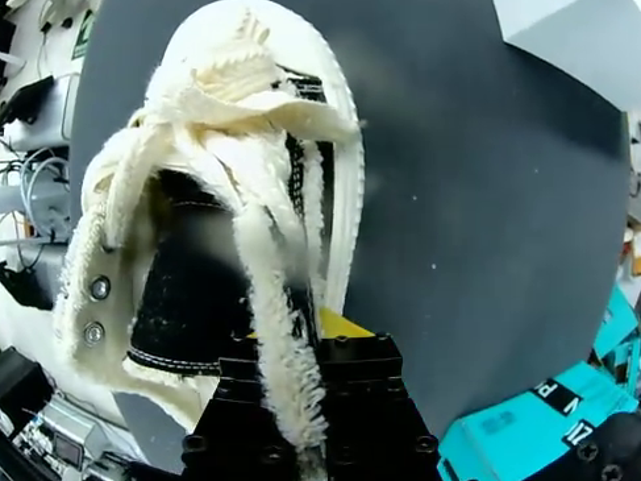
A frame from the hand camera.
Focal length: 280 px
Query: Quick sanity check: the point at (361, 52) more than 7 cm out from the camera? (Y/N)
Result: Y.
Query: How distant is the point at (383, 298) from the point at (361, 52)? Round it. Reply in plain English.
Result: Best guess: 17 cm.
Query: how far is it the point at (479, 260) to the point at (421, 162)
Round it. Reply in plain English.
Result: 9 cm or so.
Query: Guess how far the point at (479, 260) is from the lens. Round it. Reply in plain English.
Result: It's roughly 20 cm from the lens.
